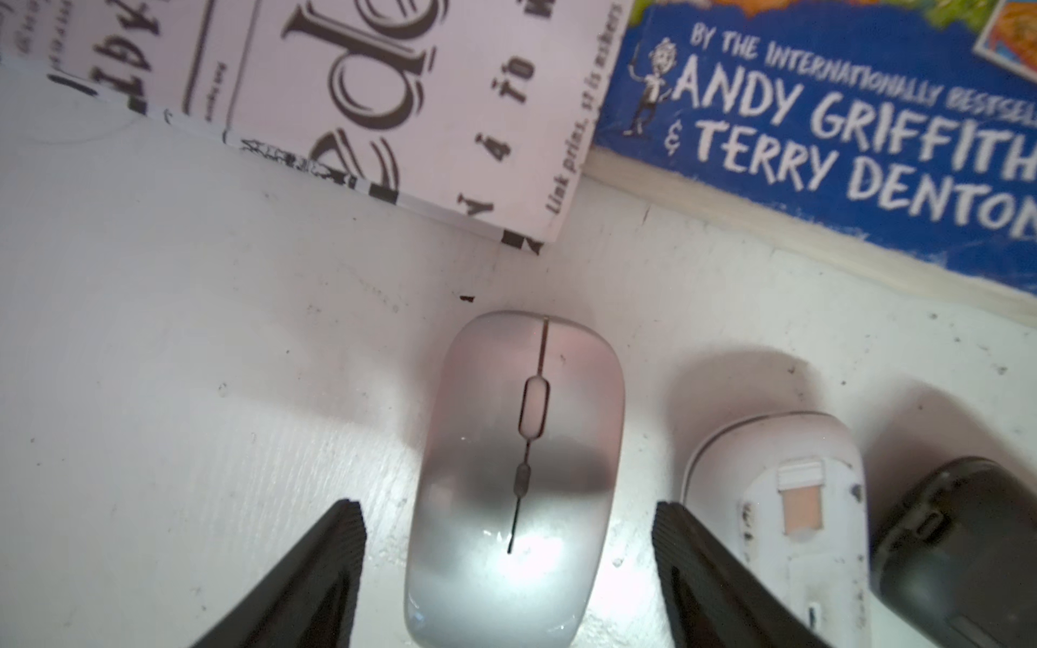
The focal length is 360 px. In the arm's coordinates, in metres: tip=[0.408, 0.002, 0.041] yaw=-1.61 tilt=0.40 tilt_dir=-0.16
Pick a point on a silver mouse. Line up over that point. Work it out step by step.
Silver mouse: pixel (513, 503)
Where the gripper would land: (518, 502)
Error right in the image ≈ -0.002 m
Error up in the image ≈ 0.000 m
Image right, in the arm's axes = (cos(yaw), sin(yaw)) = (cos(-1.61), sin(-1.61)) = (-0.039, -0.999)
Image up, in the arm's axes = (-sin(yaw), cos(yaw)) = (0.999, -0.039)
Move = error right × image right + error up × image up = -0.002 × (-0.039, -0.999) + 0.000 × (0.999, -0.039) = (0.000, 0.002) m
Goal = tip + move = (0.408, 0.002) + (0.000, 0.002) = (0.408, 0.004) m
Distance to move = √(0.000² + 0.002²) = 0.002 m
Lined up to begin with (within 0.02 m)? 0.002 < 0.02, so yes
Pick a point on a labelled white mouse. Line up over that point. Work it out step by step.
Labelled white mouse: pixel (775, 473)
Where the gripper would land: (518, 502)
Error right in the image ≈ 0.075 m
Error up in the image ≈ 0.007 m
Image right, in the arm's axes = (cos(yaw), sin(yaw)) = (cos(-1.61), sin(-1.61)) = (-0.039, -0.999)
Image up, in the arm's axes = (-sin(yaw), cos(yaw)) = (0.999, -0.039)
Move = error right × image right + error up × image up = 0.075 × (-0.039, -0.999) + 0.007 × (0.999, -0.039) = (0.004, -0.075) m
Goal = tip + move = (0.408, 0.002) + (0.004, -0.075) = (0.412, -0.073) m
Distance to move = √(0.004² + (-0.075)²) = 0.075 m
Lined up to begin with (within 0.02 m)? 0.075 ≥ 0.02, so no
